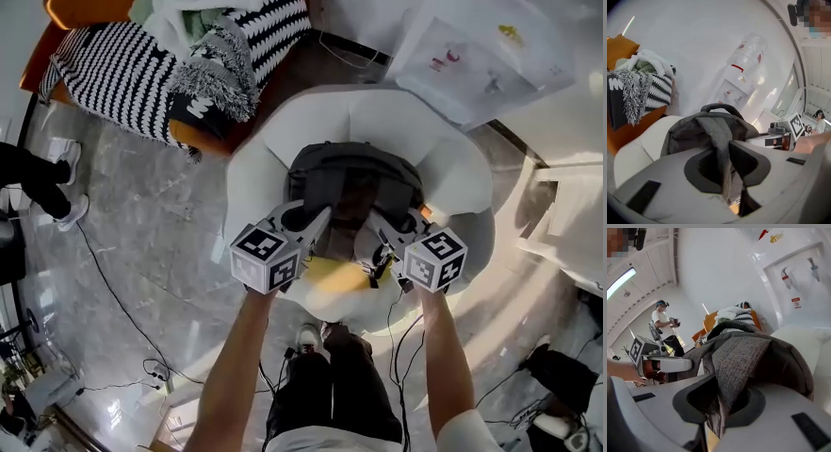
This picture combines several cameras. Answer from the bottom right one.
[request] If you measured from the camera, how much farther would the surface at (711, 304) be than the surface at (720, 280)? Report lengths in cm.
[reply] Around 54.6 cm, I think.
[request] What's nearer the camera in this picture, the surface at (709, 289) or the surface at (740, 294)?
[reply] the surface at (740, 294)
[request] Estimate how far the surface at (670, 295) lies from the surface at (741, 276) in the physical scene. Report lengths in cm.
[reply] Just about 282.4 cm.
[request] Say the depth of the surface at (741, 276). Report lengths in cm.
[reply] Roughly 51.6 cm from the viewpoint.
